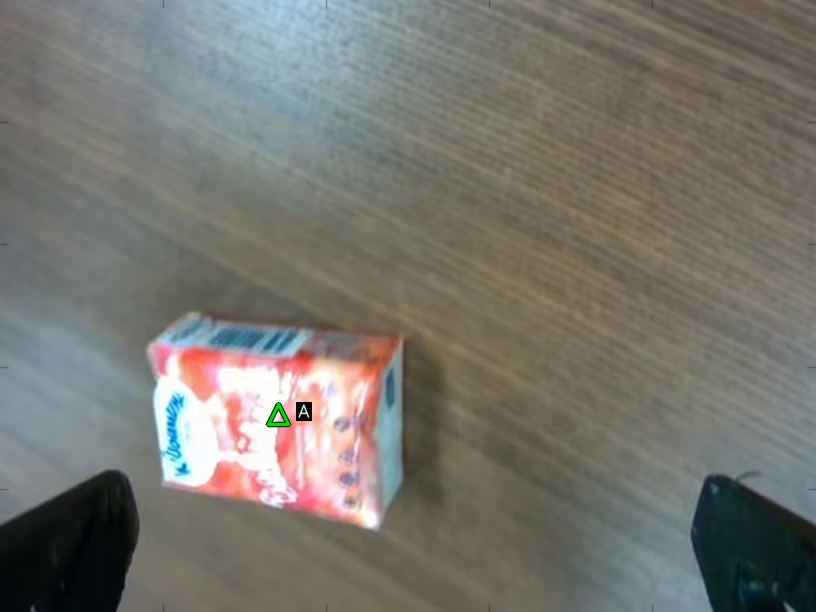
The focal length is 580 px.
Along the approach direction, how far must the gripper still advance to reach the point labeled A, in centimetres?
6.0 centimeters.

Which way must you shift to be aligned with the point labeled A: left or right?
Left.

